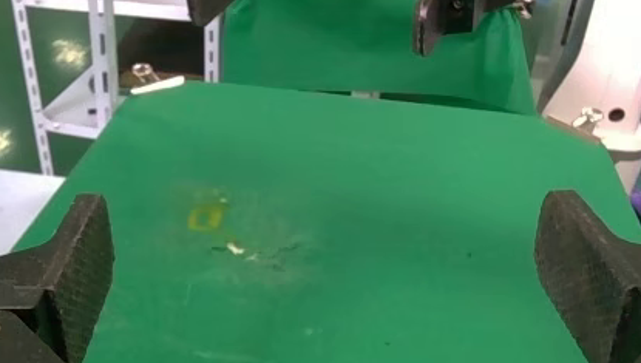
- Point (243,280) nearer to the lens than point (278,10)? Yes or no?
= yes
- Where along the depth axis is point (200,309), counting from the camera? Use centimeters. Number only.
= 53.7
- Find out if point (515,70) is farther than 60 centimetres from the camera
Yes or no?
= yes
- Is point (190,263) nearer than 100 centimetres to the camera or not? Yes or no?
= yes
